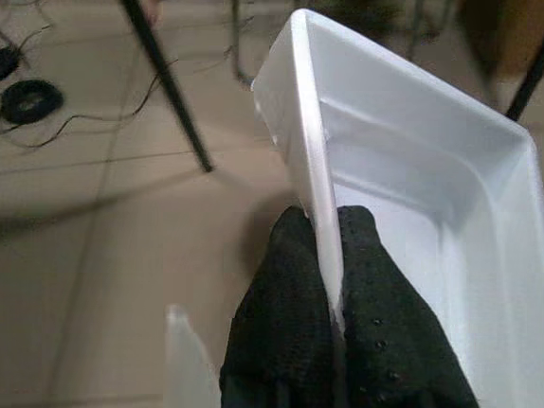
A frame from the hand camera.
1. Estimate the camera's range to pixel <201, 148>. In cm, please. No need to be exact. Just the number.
86
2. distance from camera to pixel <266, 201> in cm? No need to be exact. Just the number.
86
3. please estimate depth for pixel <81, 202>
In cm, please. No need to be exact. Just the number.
94
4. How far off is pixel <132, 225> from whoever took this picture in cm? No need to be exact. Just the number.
89
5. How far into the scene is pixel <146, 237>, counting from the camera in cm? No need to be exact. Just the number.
88
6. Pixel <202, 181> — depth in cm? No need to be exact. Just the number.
91
